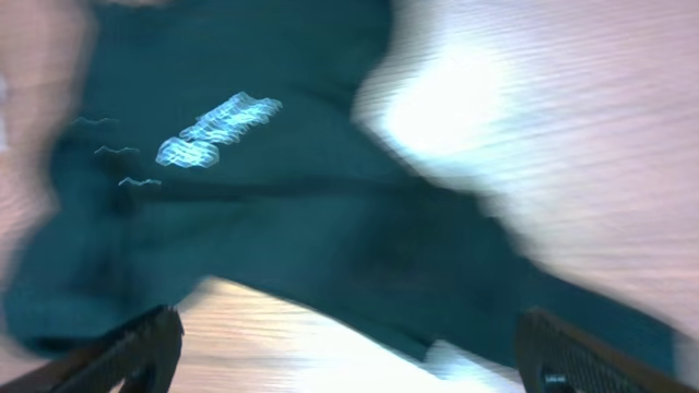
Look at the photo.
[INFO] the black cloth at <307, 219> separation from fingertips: 0.193 m
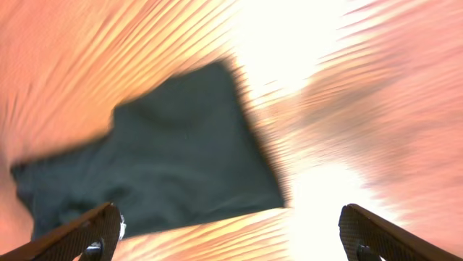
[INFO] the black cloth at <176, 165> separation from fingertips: 0.200 m
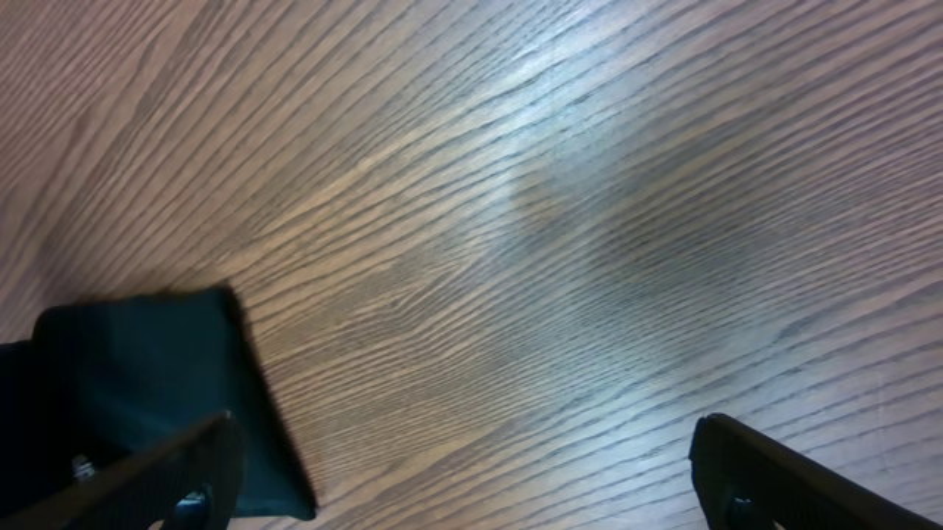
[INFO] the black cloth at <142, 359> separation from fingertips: 0.311 m
